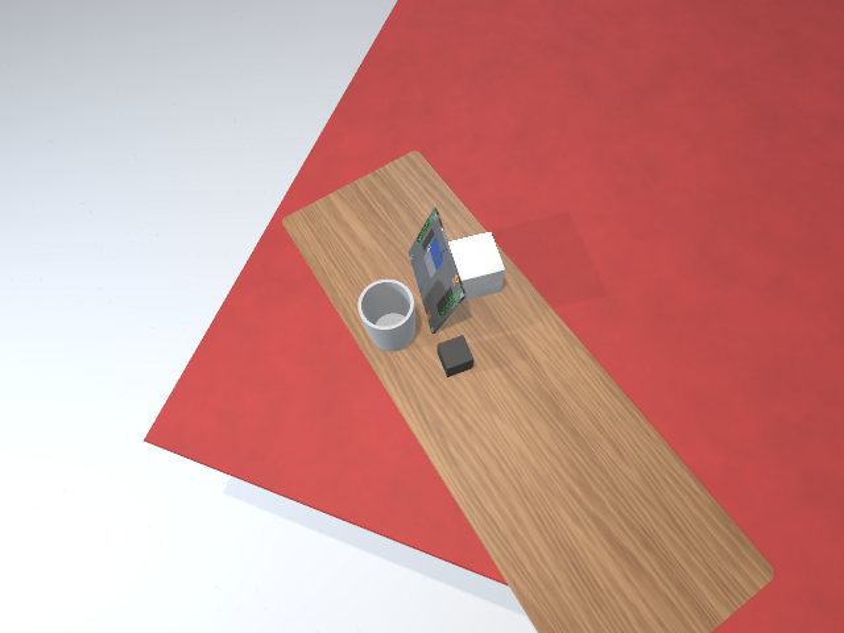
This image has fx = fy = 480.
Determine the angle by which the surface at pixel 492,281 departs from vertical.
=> 0°
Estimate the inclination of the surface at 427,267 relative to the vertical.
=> 24°
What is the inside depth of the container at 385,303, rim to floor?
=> 8 cm
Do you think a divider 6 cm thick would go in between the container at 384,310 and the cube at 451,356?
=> no
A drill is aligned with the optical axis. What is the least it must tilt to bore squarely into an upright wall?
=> 65°
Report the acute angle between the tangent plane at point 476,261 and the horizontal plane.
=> 0°
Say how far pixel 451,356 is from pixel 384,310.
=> 11 cm
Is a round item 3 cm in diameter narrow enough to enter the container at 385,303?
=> yes
